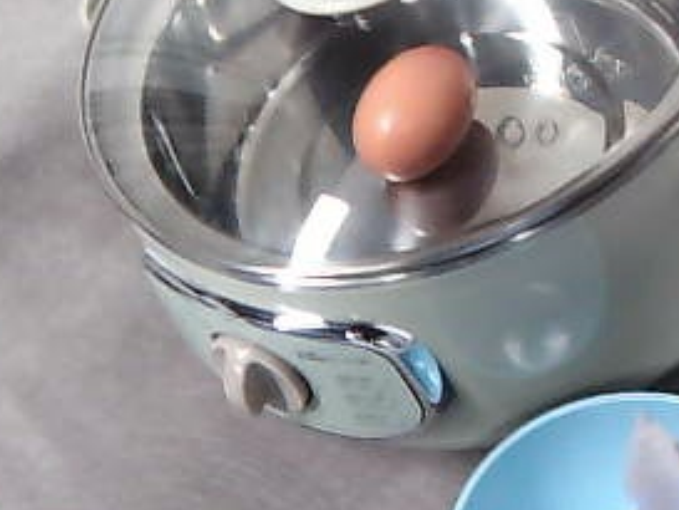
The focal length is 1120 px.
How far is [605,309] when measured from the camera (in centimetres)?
36.0

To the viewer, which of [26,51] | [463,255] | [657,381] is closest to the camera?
[463,255]

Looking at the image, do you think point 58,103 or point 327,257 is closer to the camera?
point 327,257

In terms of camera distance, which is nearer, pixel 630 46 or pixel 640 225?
pixel 640 225

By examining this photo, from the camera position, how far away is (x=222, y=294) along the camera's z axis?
0.37 meters

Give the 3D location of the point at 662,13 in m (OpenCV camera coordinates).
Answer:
(0.121, -0.091, 0.431)

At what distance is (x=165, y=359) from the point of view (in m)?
0.52

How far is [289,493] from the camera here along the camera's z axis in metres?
0.46

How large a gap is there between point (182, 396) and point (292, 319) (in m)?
0.16

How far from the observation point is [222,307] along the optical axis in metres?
0.37

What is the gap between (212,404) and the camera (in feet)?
1.61

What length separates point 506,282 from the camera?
338 millimetres

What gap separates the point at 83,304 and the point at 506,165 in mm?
216

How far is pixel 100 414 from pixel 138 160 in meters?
0.15

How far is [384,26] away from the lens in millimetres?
506

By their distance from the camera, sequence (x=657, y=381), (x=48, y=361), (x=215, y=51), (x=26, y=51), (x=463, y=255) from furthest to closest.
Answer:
(x=26, y=51) > (x=48, y=361) > (x=215, y=51) > (x=657, y=381) > (x=463, y=255)

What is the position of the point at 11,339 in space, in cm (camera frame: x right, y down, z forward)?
(-16.4, 4.2, 55.1)

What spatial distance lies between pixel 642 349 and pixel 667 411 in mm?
23

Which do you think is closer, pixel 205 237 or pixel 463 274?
pixel 463 274

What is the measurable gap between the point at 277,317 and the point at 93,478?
175mm

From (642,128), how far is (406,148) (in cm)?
11.5

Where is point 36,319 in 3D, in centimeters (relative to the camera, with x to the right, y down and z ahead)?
(-15.2, 3.2, 55.3)

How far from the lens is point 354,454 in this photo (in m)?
0.46
